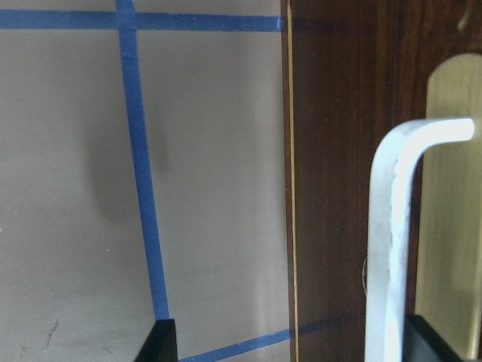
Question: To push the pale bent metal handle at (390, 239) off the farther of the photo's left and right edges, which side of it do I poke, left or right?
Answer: right

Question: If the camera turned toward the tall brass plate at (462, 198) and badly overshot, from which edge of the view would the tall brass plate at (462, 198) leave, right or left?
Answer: left

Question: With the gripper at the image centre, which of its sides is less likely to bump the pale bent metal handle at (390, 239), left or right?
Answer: left

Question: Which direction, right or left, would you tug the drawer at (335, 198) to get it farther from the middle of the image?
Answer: right

